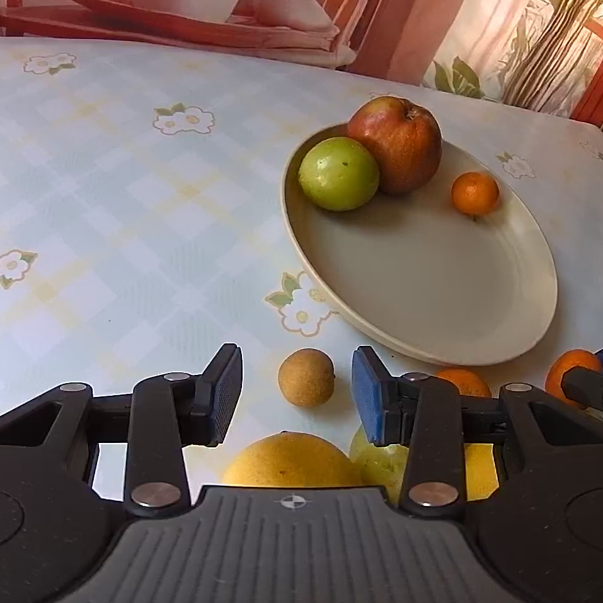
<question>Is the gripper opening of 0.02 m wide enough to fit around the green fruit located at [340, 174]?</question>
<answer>Nope.</answer>
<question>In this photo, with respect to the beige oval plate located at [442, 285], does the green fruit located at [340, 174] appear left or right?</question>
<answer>Left.</answer>
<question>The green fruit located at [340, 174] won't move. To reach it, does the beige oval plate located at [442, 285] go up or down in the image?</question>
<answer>Up.</answer>
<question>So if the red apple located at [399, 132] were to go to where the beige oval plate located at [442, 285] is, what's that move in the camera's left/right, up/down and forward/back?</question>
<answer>Right: 0.026 m / down: 0.098 m / back: 0.003 m.</answer>
